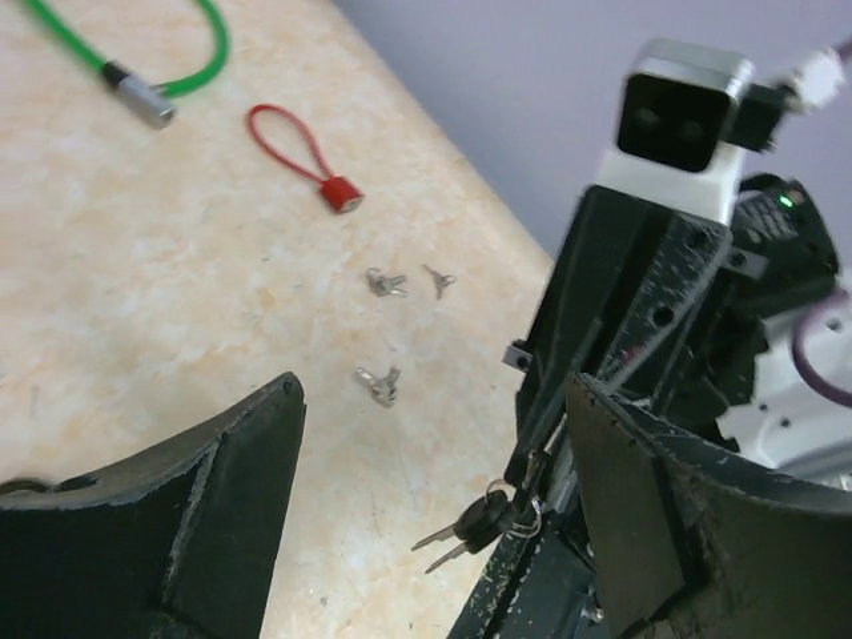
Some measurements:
From the wrist camera view, how far is the black-headed key located at 489,515 from the fingertips (cm)? About 6.4 centimeters
